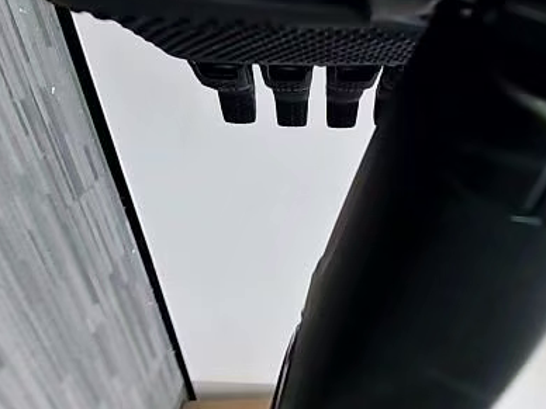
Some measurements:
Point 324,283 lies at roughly 3.0 inches from the camera.
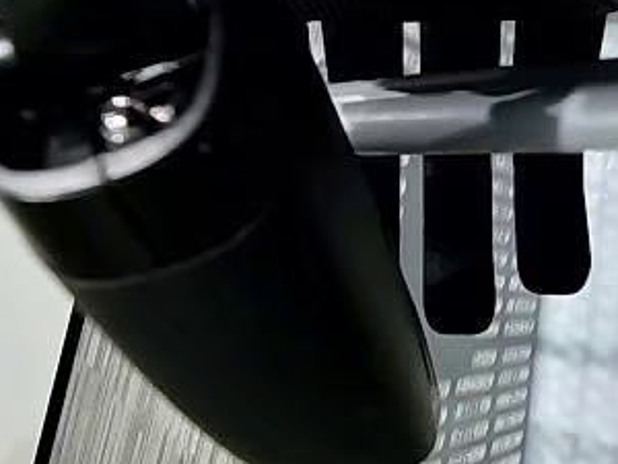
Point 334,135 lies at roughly 2.8 inches from the camera.
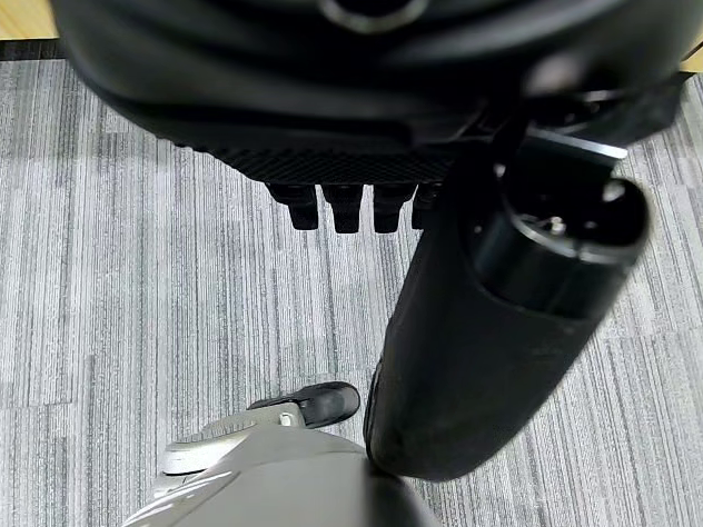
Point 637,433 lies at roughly 25.2 inches from the camera.
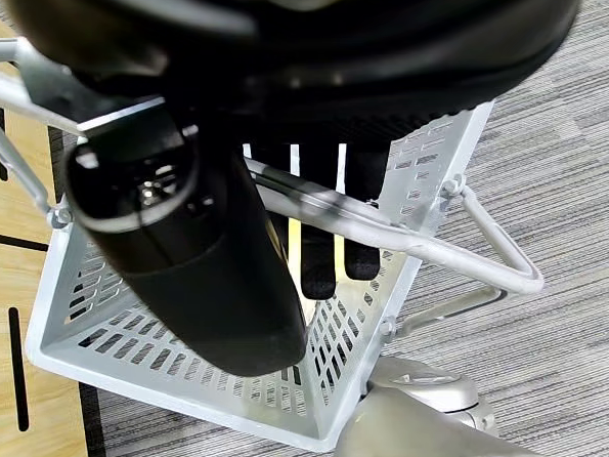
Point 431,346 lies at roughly 23.8 inches from the camera.
